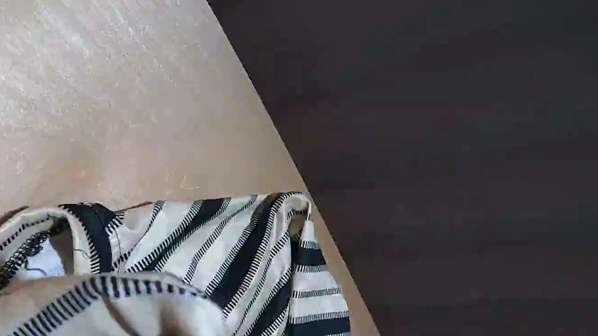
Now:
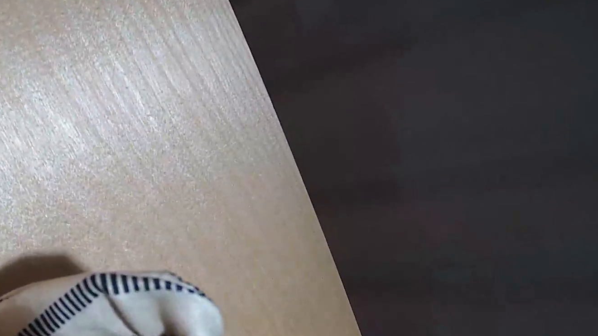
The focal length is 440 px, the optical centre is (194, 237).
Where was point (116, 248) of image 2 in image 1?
[124, 125]
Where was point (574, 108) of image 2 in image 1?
out of view
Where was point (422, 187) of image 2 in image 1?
[343, 88]
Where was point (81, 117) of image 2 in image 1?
[83, 30]
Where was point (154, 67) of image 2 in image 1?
out of view
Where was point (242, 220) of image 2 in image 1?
[206, 102]
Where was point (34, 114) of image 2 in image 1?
[52, 30]
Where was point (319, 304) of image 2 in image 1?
[272, 166]
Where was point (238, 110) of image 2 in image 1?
[190, 17]
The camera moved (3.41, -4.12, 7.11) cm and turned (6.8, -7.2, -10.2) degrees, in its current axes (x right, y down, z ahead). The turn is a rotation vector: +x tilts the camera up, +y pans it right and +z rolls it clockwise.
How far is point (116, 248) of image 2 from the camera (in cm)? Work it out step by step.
Same point in image 1: (124, 125)
Lens distortion: small
Without the rotation = (124, 125) rotated by (-6.8, 7.2, 10.2) degrees = (196, 174)
Parallax in x = 196 - 116 = 80 px
Pixels from centre = 196 - 194 = 2 px
Depth = (focal length * move right - pixels from centre * move ahead) / parallax = (440 * 3.41 - 2 * 7.11) / 80 = (1500.4 - 14.22) / 80 = 1486.18 / 80 = 18.6 cm
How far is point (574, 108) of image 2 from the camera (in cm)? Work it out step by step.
Same point in image 1: out of view, so can't triangulate
Depth ~ 52.3 cm
